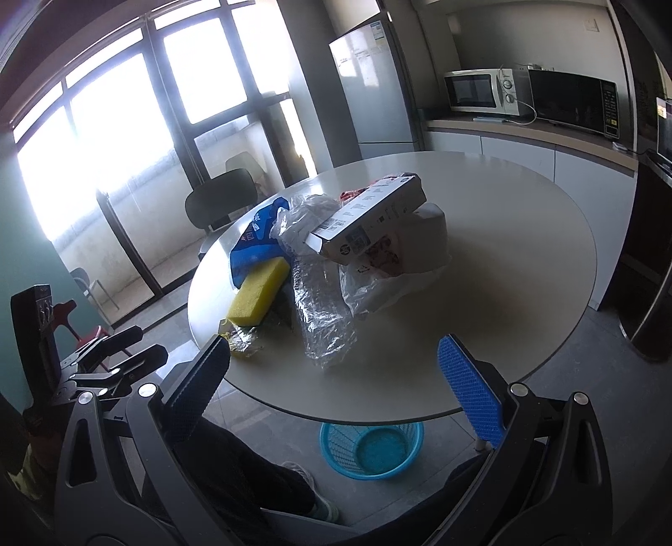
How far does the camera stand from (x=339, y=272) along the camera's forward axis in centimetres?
25.9

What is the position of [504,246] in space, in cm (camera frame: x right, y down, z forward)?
(21.5, -2.4, 27.7)

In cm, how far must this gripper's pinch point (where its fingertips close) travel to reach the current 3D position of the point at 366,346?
11.1

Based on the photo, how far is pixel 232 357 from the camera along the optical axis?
0.262 meters

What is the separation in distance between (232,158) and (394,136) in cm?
159.1

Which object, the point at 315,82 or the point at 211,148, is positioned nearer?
the point at 315,82

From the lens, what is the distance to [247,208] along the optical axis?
1.571m

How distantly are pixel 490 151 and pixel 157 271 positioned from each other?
9.940ft

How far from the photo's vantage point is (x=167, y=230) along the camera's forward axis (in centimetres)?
229.5

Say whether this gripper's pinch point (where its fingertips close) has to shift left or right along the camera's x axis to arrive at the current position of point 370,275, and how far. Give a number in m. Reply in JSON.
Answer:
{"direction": "right", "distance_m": 0.033}

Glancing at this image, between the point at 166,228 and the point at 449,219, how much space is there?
8.976 ft

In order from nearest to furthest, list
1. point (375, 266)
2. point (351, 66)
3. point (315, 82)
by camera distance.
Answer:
1. point (375, 266)
2. point (351, 66)
3. point (315, 82)

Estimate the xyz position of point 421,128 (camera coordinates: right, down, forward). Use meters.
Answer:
(0.479, -0.759, 1.236)

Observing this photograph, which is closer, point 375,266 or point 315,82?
point 375,266

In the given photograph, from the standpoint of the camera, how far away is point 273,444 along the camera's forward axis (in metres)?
0.792

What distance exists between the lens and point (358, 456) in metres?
0.690

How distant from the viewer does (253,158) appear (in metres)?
2.356

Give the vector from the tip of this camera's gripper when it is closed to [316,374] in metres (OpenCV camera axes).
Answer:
(-0.018, 0.062, 0.090)

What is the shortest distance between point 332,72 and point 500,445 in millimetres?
1957

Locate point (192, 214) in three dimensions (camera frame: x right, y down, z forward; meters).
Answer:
(-0.894, -0.319, 1.431)

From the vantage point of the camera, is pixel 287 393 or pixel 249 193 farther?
pixel 249 193

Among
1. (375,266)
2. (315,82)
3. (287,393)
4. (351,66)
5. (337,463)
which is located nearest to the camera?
(287,393)

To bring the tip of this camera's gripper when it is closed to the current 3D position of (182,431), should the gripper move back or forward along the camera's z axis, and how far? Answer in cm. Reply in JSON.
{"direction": "back", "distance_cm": 6.8}

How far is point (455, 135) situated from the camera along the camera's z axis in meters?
1.073

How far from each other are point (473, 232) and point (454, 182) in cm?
20.3

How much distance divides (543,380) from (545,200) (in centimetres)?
73.9

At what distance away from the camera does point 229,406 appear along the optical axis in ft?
3.193
